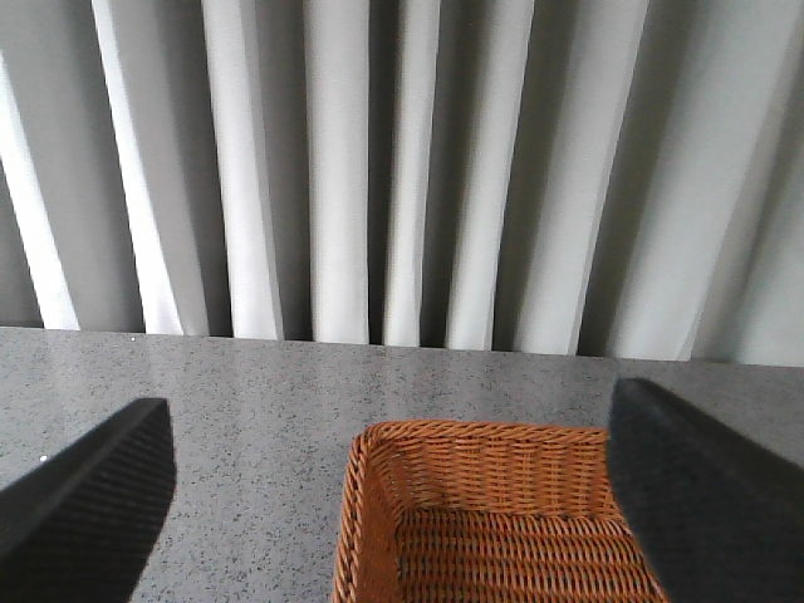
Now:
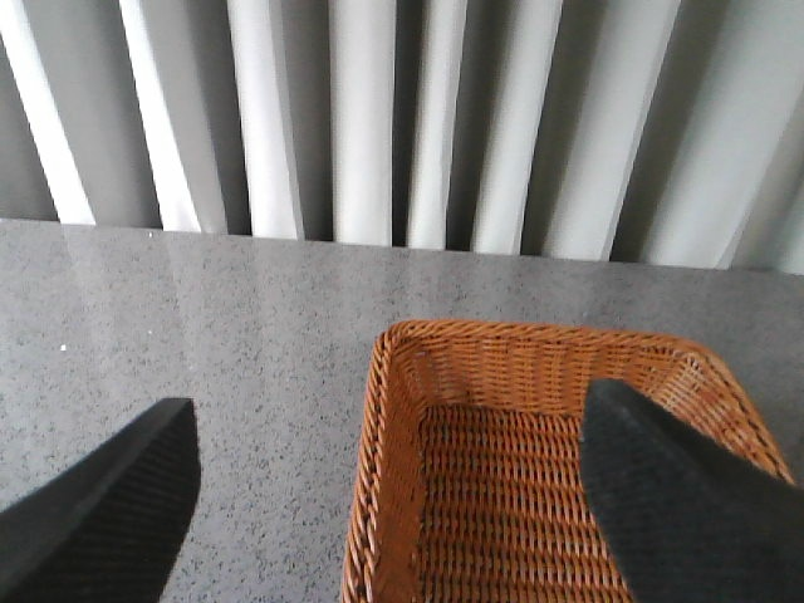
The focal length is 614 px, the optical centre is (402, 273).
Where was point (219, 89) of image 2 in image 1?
[204, 202]
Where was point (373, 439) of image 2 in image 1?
[349, 547]
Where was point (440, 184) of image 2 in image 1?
[413, 285]
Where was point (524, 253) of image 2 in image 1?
[495, 348]
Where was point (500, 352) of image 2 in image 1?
[472, 452]
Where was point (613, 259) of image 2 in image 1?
[580, 353]
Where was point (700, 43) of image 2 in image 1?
[643, 158]
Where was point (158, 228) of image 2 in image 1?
[141, 332]
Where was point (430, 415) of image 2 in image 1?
[406, 519]
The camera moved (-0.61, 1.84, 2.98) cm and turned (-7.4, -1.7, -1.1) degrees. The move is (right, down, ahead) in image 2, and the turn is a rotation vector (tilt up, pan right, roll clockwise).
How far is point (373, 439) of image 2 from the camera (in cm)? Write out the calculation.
In image 1: (349, 547)
Lens distortion: small
With the camera's turn undone = (349, 547) rotated by (7.4, 1.7, 1.1) degrees = (365, 455)
Shift in y = 455 - 439 = 16 px
Pixels from centre = 455 - 273 = 182 px
Depth = (focal length × move down - pixels from centre × move ahead) / shift = (614 × 1.84 - 182 × 2.98) / 16 = (1129.76 - 542.36) / 16 = 587.4 / 16 = 36.7 cm
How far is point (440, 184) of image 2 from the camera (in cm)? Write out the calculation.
In image 1: (413, 285)
Lens distortion: small
With the camera's turn undone = (413, 285) rotated by (7.4, 1.7, 1.1) degrees = (432, 206)
Shift in y = 206 - 184 = 22 px
Pixels from centre = 206 - 273 = -67 px
Depth = (focal length × move down - pixels from centre × move ahead) / shift = (614 × 1.84 - (-67) × 2.98) / 22 = (1129.76 - (-199.66)) / 22 = 1329.42 / 22 = 60.4 cm
